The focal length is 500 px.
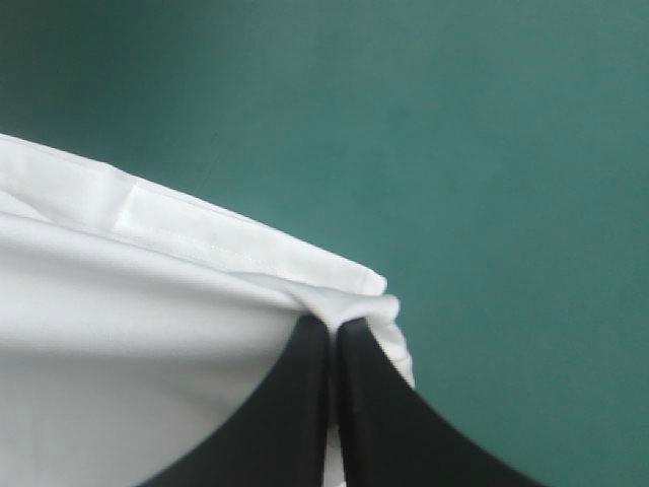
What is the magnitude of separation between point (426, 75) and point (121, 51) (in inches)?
5.93

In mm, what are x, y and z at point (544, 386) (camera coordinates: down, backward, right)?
(79, -239, 104)

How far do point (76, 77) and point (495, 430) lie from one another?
0.828 ft

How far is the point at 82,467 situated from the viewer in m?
0.189

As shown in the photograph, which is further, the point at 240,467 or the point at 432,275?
the point at 432,275

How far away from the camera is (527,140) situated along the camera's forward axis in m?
0.261

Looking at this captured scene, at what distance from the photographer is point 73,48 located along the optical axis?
23.6 centimetres

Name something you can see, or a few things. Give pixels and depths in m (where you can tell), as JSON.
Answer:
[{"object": "stitched hem", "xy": [203, 238], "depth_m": 0.226}, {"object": "T-shirt", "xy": [122, 335]}]

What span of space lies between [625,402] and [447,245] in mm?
113

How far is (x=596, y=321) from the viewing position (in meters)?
0.247

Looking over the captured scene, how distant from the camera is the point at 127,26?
24.1cm

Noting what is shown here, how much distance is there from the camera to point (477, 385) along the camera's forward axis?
23.5 cm

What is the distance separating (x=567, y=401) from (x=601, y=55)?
0.601 feet

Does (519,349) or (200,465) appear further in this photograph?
(519,349)

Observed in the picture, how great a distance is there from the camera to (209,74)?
9.57 inches

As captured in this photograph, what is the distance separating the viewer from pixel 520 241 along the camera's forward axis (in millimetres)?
250

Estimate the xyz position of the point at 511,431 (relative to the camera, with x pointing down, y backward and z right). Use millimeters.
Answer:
(98, -233, 87)
